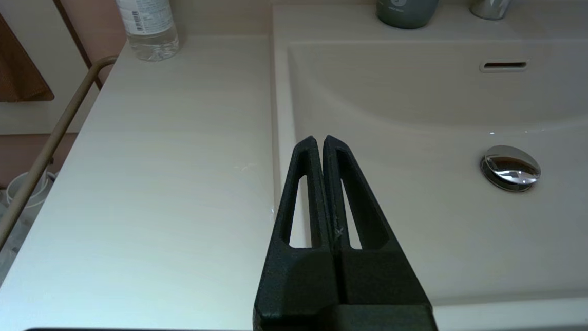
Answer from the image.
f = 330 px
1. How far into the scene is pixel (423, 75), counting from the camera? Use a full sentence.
Pixel (423, 75) lies at roughly 43.9 centimetres from the camera.
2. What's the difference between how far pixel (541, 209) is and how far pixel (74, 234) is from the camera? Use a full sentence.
Along the optical axis, pixel (541, 209) is offset behind pixel (74, 234) by 10.1 centimetres.
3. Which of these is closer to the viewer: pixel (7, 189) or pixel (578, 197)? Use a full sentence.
Of pixel (7, 189) and pixel (578, 197), the shallower in depth is pixel (578, 197).
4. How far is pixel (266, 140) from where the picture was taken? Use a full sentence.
Measured from the camera, pixel (266, 140) is 36.6 centimetres away.
